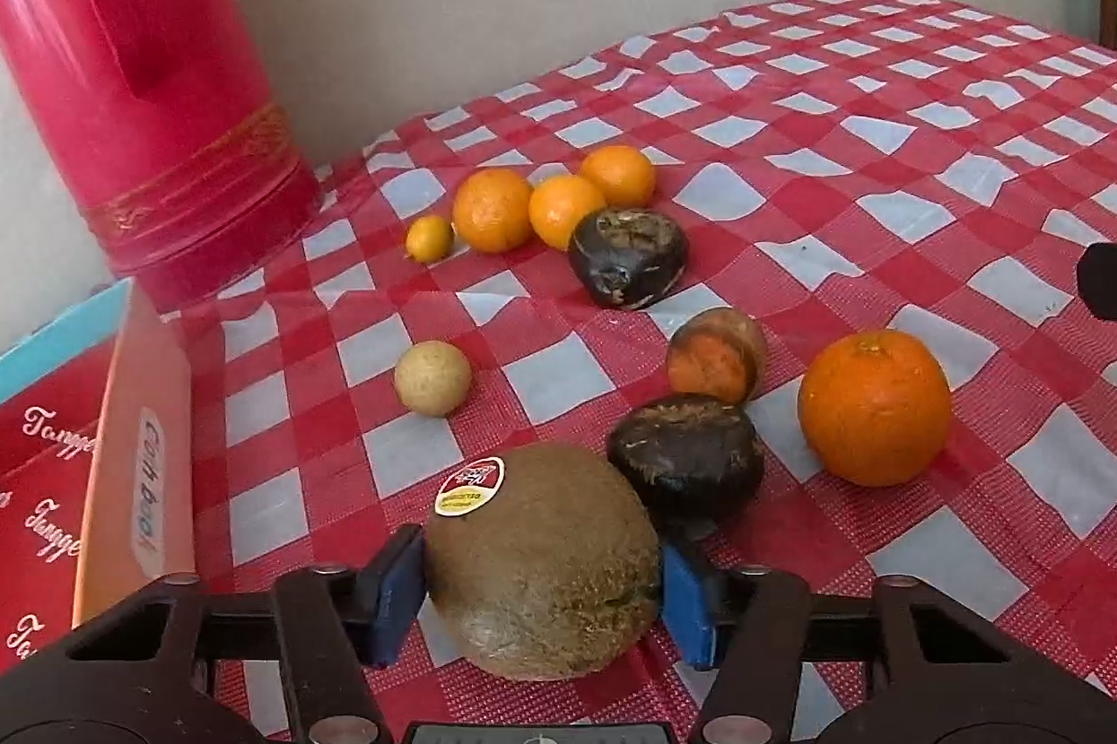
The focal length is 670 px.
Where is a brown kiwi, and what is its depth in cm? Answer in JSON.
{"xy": [543, 582], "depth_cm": 12.9}
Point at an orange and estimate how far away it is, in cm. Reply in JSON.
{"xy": [877, 392], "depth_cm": 14.5}
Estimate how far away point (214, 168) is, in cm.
32.1
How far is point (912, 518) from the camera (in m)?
0.151
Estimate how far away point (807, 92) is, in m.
0.351
